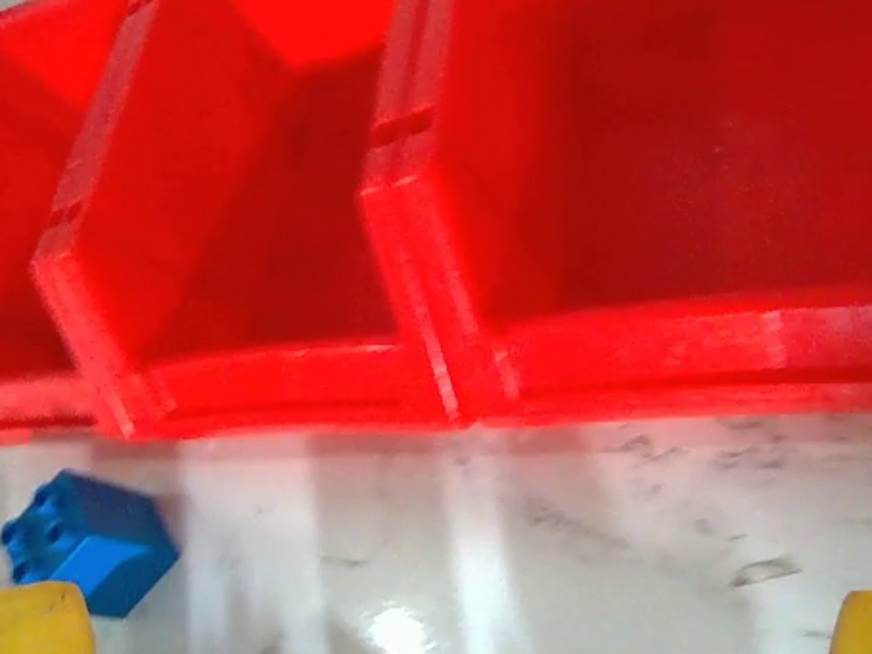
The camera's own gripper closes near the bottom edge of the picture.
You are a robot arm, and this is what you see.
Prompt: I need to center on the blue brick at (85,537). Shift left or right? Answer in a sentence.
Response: The lateral correction needed for the blue brick at (85,537) is to the left.

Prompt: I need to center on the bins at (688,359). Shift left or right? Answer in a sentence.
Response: The lateral correction needed for the bins at (688,359) is to the right.

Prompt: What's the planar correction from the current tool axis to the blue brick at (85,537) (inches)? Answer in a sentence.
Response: Aligning the claw with the blue brick at (85,537) in the end effector's frame takes 4.6 in to the left and 3.2 in down.

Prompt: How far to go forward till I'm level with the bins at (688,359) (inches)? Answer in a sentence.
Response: Moving straight along its axis, the tool tip reaches the level of the bins at (688,359) after 3.1 in.

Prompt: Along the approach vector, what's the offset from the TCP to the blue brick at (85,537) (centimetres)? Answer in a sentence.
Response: Ignoring sideways offset, the blue brick at (85,537) is ahead of the fingertips along the approach axis by 11.2 cm.

